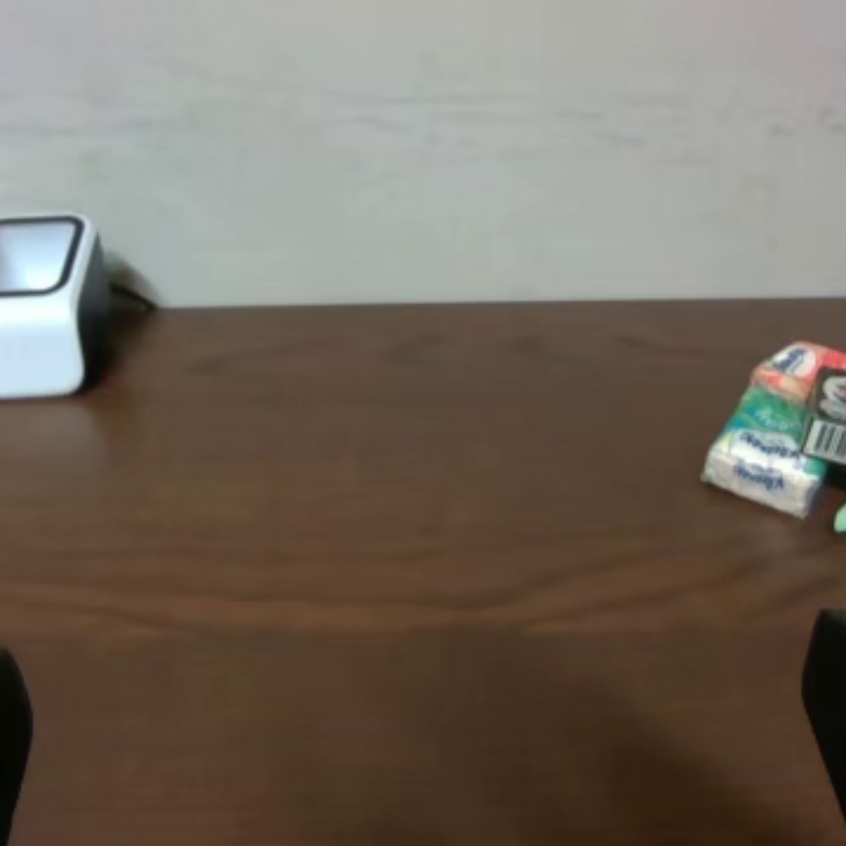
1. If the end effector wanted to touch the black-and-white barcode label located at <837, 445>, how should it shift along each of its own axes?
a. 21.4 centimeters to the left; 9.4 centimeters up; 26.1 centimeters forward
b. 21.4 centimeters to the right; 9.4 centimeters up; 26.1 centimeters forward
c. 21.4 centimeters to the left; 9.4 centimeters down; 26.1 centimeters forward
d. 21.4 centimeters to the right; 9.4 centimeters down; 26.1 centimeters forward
d. 21.4 centimeters to the right; 9.4 centimeters down; 26.1 centimeters forward
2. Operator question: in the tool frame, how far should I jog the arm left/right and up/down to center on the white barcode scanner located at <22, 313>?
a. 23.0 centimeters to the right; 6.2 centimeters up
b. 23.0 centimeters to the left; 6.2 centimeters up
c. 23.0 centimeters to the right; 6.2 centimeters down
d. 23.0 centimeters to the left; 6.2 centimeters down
d. 23.0 centimeters to the left; 6.2 centimeters down
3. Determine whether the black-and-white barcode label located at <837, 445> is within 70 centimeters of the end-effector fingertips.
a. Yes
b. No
a. Yes
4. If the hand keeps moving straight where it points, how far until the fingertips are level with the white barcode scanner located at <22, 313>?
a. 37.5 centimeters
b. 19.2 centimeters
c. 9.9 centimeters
a. 37.5 centimeters
